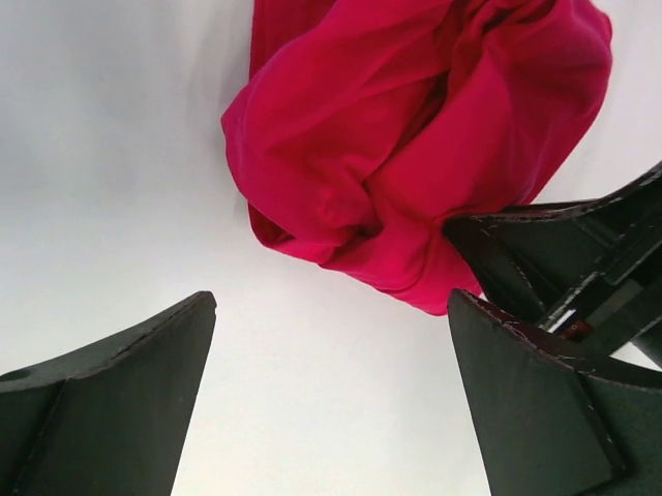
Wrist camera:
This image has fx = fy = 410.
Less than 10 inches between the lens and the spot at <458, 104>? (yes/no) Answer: Yes
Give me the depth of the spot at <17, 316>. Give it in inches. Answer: About 7.0 inches
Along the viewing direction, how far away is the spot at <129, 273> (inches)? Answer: About 7.6 inches
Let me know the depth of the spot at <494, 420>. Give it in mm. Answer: About 108 millimetres
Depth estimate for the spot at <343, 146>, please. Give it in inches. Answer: About 7.2 inches
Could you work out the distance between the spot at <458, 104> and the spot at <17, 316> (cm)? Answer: About 22.3 centimetres
